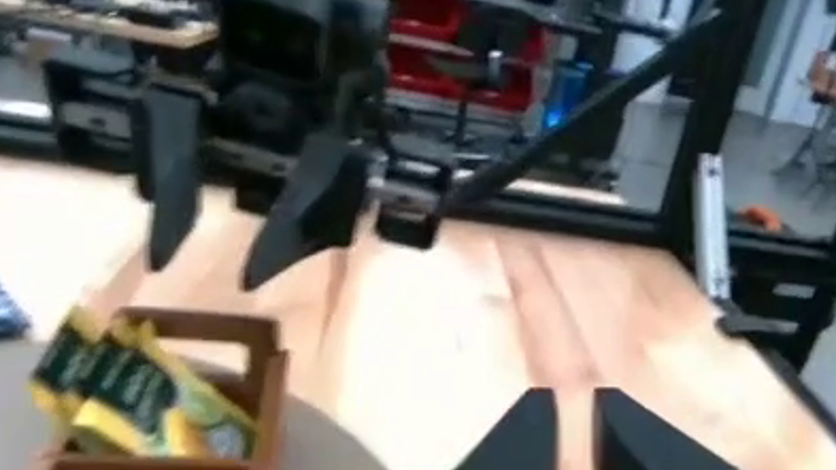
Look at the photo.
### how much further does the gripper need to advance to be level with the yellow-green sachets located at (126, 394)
Approx. 13.6 cm

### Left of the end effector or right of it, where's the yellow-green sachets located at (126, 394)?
Left

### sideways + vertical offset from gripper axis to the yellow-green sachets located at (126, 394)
Left: 15.8 cm, down: 6.6 cm

